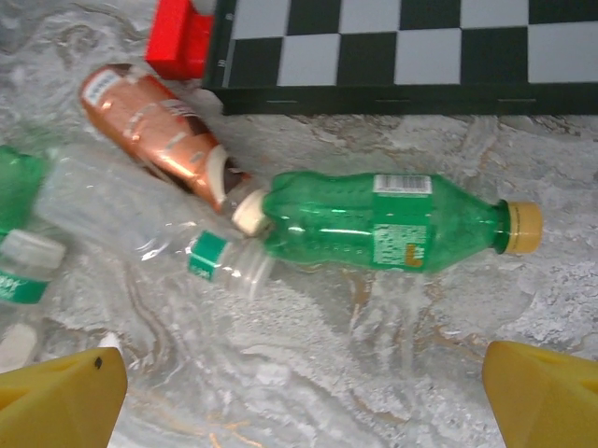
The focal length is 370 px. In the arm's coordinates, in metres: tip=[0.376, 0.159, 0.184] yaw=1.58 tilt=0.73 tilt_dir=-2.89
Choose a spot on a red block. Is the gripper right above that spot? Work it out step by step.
Red block: at (179, 37)
Going straight down, the gripper lands at: (354, 335)
Offset right in the picture ≈ -0.124 m
Offset up in the picture ≈ 0.236 m
Picture right, in the arm's axes = (cos(yaw), sin(yaw)) = (cos(1.58), sin(1.58)) = (-0.009, 1.000)
Picture up, in the arm's axes = (-sin(yaw), cos(yaw)) = (-1.000, -0.009)
Move = offset right · picture right + offset up · picture up = -0.124 · (-0.009, 1.000) + 0.236 · (-1.000, -0.009) = (-0.235, -0.126) m
Target = tip + move = (0.376, 0.159) + (-0.235, -0.126) = (0.141, 0.033) m
Distance to move = √((-0.235)² + (-0.126)²) = 0.267 m
Lined up (within 0.02 m)? 0.267 ≥ 0.02, so no
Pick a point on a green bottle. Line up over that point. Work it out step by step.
Green bottle: at (412, 223)
Going straight down, the gripper lands at: (354, 335)
Offset right in the picture ≈ 0.040 m
Offset up in the picture ≈ 0.061 m
Picture right, in the arm's axes = (cos(yaw), sin(yaw)) = (cos(1.58), sin(1.58)) = (-0.009, 1.000)
Picture up, in the arm's axes = (-sin(yaw), cos(yaw)) = (-1.000, -0.009)
Move = offset right · picture right + offset up · picture up = 0.040 · (-0.009, 1.000) + 0.061 · (-1.000, -0.009) = (-0.061, 0.039) m
Target = tip + move = (0.376, 0.159) + (-0.061, 0.039) = (0.315, 0.198) m
Distance to move = √((-0.061)² + 0.039²) = 0.072 m
Lined up to begin with (within 0.02 m)? 0.072 ≥ 0.02, so no
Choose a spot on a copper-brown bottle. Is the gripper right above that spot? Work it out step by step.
Copper-brown bottle: at (132, 107)
Going straight down, the gripper lands at: (354, 335)
Offset right in the picture ≈ -0.139 m
Offset up in the picture ≈ 0.156 m
Picture right, in the arm's axes = (cos(yaw), sin(yaw)) = (cos(1.58), sin(1.58)) = (-0.009, 1.000)
Picture up, in the arm's axes = (-sin(yaw), cos(yaw)) = (-1.000, -0.009)
Move = offset right · picture right + offset up · picture up = -0.139 · (-0.009, 1.000) + 0.156 · (-1.000, -0.009) = (-0.155, -0.140) m
Target = tip + move = (0.376, 0.159) + (-0.155, -0.140) = (0.221, 0.019) m
Distance to move = √((-0.155)² + (-0.140)²) = 0.209 m
Lined up (within 0.02 m)? 0.209 ≥ 0.02, so no
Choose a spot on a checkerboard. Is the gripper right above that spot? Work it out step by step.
Checkerboard: at (310, 56)
Going straight down, the gripper lands at: (354, 335)
Offset right in the picture ≈ -0.015 m
Offset up in the picture ≈ 0.189 m
Picture right, in the arm's axes = (cos(yaw), sin(yaw)) = (cos(1.58), sin(1.58)) = (-0.009, 1.000)
Picture up, in the arm's axes = (-sin(yaw), cos(yaw)) = (-1.000, -0.009)
Move = offset right · picture right + offset up · picture up = -0.015 · (-0.009, 1.000) + 0.189 · (-1.000, -0.009) = (-0.189, -0.017) m
Target = tip + move = (0.376, 0.159) + (-0.189, -0.017) = (0.187, 0.142) m
Distance to move = √((-0.189)² + (-0.017)²) = 0.190 m
Lined up (within 0.02 m)? 0.190 ≥ 0.02, so no
